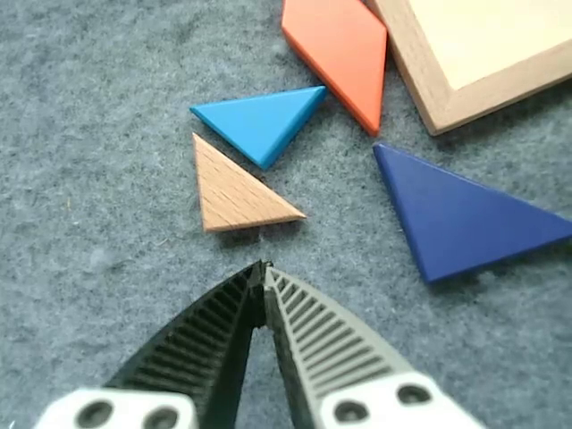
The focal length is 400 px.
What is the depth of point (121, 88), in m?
0.154
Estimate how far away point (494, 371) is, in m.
0.125
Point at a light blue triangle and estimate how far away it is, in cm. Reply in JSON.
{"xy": [261, 124], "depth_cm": 13.4}
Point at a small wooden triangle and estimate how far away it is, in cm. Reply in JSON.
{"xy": [237, 201], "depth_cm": 13.3}
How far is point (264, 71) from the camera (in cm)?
14.6
